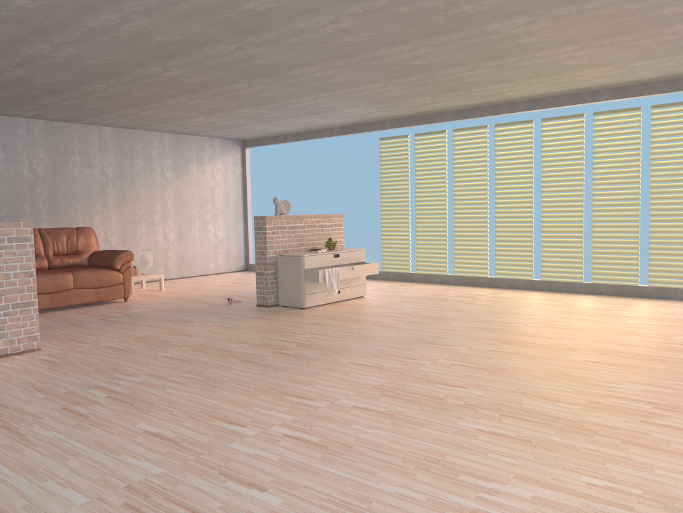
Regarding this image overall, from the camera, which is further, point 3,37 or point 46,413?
point 3,37

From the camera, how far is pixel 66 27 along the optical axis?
4.35 m

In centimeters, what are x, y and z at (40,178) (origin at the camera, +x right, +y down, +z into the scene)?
(-426, -110, 836)

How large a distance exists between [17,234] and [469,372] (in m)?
3.64

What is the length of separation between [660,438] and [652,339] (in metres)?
2.28

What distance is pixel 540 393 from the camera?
3447 mm

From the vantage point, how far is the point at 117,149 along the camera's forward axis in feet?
30.3

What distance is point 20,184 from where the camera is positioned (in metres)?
8.16

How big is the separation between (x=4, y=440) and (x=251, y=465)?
131 cm

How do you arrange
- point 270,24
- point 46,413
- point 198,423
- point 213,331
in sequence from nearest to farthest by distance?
point 198,423
point 46,413
point 270,24
point 213,331

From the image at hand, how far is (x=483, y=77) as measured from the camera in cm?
630

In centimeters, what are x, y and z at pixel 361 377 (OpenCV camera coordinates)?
(13, 79, 385)

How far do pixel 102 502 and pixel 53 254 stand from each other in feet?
19.8

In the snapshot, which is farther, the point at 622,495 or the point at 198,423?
the point at 198,423

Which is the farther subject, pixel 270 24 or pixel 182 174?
pixel 182 174

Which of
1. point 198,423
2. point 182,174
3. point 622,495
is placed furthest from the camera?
point 182,174

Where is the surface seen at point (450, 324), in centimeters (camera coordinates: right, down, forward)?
(103, 64, 559)

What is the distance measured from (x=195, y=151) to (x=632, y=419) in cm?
883

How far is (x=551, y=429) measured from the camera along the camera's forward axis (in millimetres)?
2879

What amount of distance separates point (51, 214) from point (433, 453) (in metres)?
7.58

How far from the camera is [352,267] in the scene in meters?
6.96

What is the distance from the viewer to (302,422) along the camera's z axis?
10.0 feet

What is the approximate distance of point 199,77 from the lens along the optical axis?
6.01 meters
